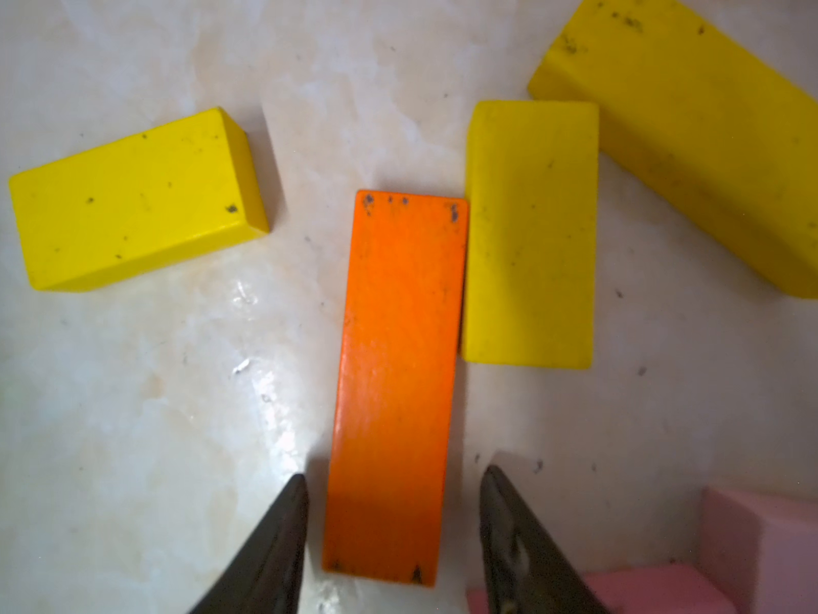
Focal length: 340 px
how wide would u say the orange bar is
Answer in centimetres.
2.9
How far is the pink block seen at (785, 553) from the orange bar seen at (386, 480)? Answer in centimetres.
9.7
